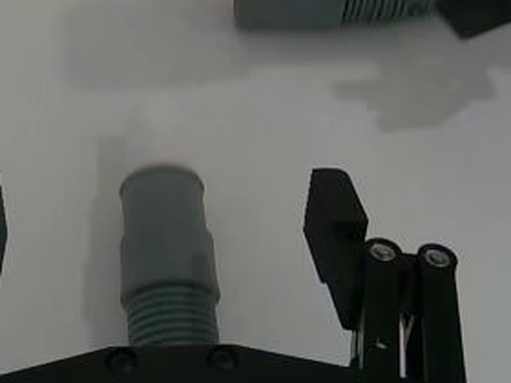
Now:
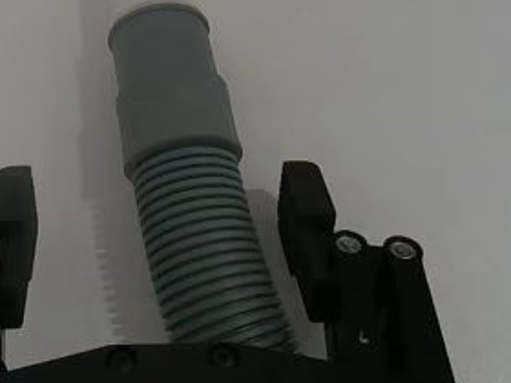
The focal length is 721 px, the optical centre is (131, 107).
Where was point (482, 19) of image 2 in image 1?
[432, 236]
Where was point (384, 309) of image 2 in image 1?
on the gripper
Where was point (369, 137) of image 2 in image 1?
[327, 325]
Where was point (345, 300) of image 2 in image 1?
on the gripper
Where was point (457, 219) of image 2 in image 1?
out of view
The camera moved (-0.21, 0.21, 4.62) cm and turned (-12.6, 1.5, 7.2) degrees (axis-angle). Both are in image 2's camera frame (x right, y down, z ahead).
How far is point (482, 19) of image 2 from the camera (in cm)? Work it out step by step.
In image 1: (432, 236)
Lens distortion: small
Corrected for the turn = (432, 236) rotated by (12.6, -1.5, -7.2) degrees = (411, 39)
Parallax in x = 411 - 482 = -71 px
Pixels from centre = 411 - 131 = 280 px
Depth = (focal length · move right - pixels from centre · move ahead) / parallax = (721 · (-0.21) - 280 · 4.62) / (-71) = (-151.41 - 1293.6) / (-71) = -1445.01 / (-71) = 20.4 cm
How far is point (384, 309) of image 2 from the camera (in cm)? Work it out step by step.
In image 1: it moves with the camera, so can't triangulate
Depth ≈ 13.8 cm
